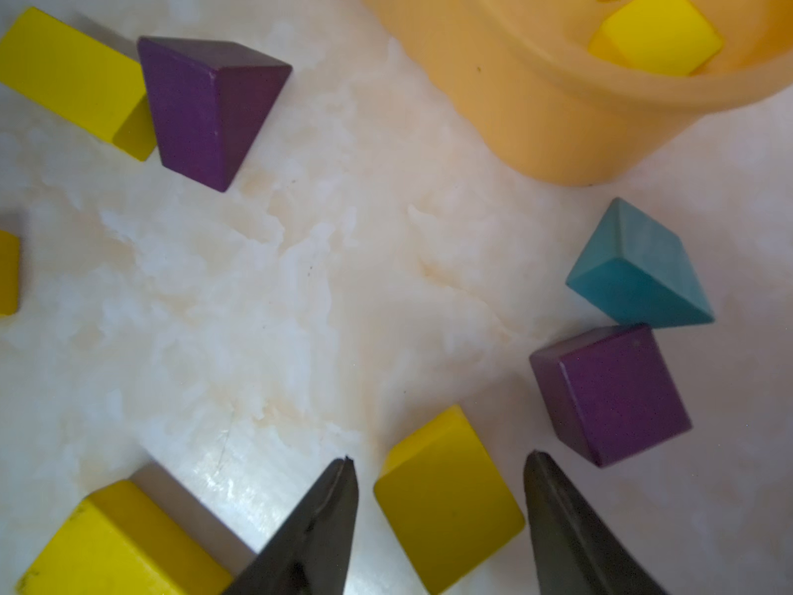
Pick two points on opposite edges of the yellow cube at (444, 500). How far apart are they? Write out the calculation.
True size: about 3.1 cm
Edges: (394, 531), (497, 469)
Size in pixels = sqrt((497 - 394)^2 + (531 - 469)^2) = 120 px
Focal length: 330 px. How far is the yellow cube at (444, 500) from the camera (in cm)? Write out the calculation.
Depth = focal length * true size / size in pixels = 330 * 3.1 / 120 = 8.5 cm
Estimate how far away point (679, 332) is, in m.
0.125
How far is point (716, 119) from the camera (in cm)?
14.1
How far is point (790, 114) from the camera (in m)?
0.142
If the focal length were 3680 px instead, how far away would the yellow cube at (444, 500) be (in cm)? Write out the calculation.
Depth = focal length * true size / size in pixels = 3680 * 3.1 / 120 = 95.1 cm
